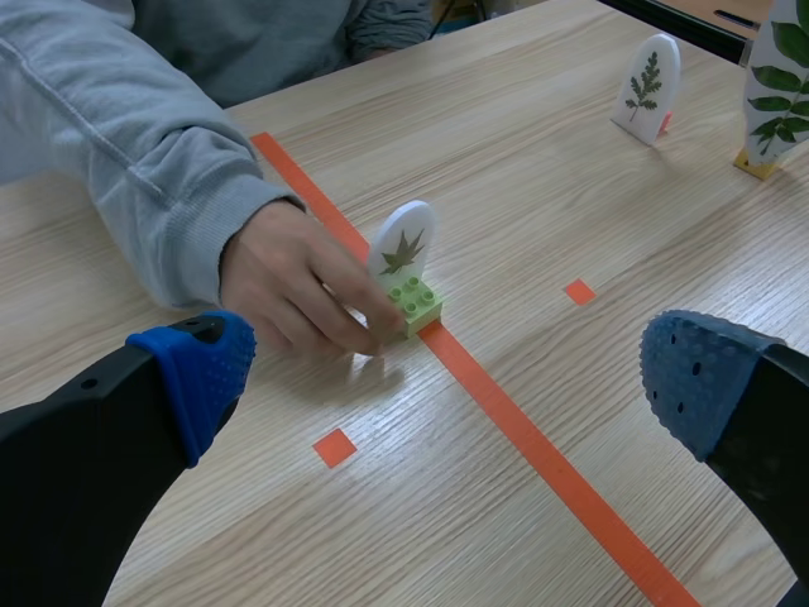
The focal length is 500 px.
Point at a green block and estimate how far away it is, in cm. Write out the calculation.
Pixel: (413, 297)
Opposite edges: (404, 283), (426, 325)
Span in the image = √((426 - 404)² + (325 - 283)²) = 47 px
True span ≈ 3.4 cm
Distance from the camera = focal length · true span / span in the image = 500 · 3.4 / 47 = 36.2 cm
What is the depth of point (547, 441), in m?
0.312
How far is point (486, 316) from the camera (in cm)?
37.0
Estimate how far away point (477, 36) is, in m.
0.635
